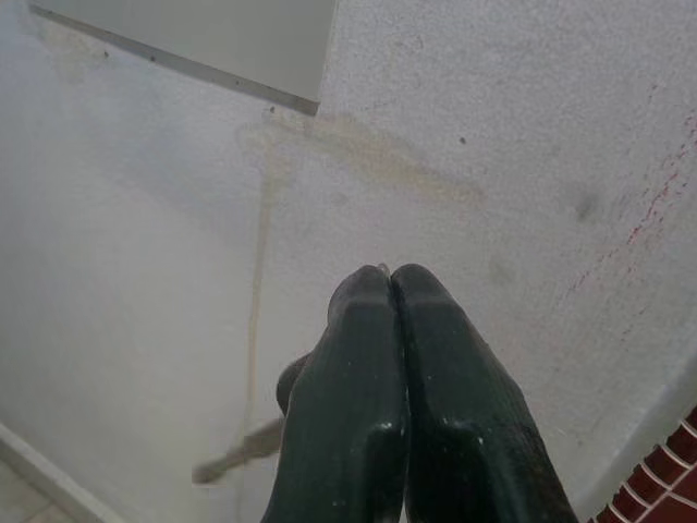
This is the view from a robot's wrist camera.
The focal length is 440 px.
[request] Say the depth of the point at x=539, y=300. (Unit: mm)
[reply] The point at x=539, y=300 sits about 272 millimeters away.
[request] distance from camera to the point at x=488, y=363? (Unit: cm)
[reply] Roughly 6.6 centimeters.
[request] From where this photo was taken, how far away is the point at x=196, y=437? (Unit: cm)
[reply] It's about 50.0 centimeters away.
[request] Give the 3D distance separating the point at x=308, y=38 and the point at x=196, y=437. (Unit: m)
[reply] About 0.434 meters apart.
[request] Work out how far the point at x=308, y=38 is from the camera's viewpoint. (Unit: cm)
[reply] About 27.0 centimeters from the camera.
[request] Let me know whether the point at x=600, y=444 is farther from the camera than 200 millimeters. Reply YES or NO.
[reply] YES
